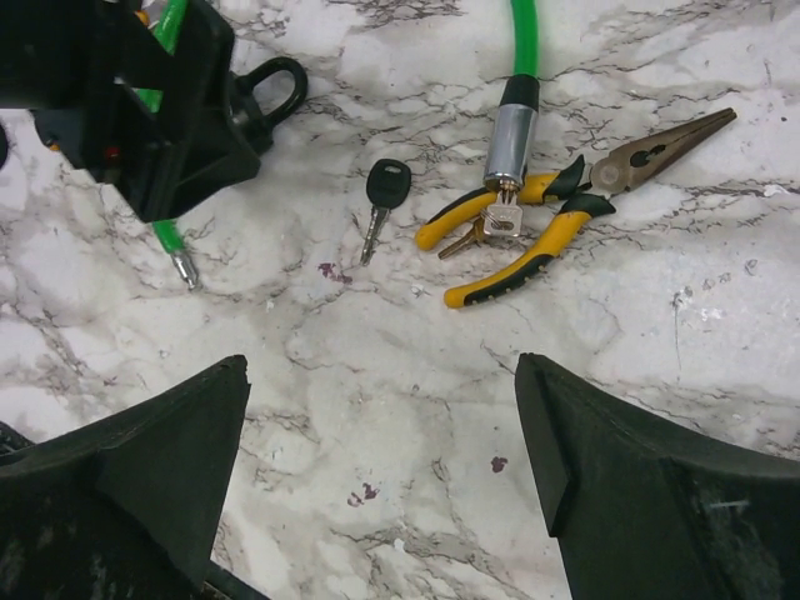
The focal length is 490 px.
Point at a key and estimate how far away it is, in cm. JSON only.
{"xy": [390, 175], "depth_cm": 28.8}
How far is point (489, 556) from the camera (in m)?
0.260
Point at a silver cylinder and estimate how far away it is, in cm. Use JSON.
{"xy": [515, 125], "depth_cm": 23.8}
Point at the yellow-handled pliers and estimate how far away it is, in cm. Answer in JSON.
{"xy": [588, 186], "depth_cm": 24.2}
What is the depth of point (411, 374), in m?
0.281
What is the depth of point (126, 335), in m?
0.362
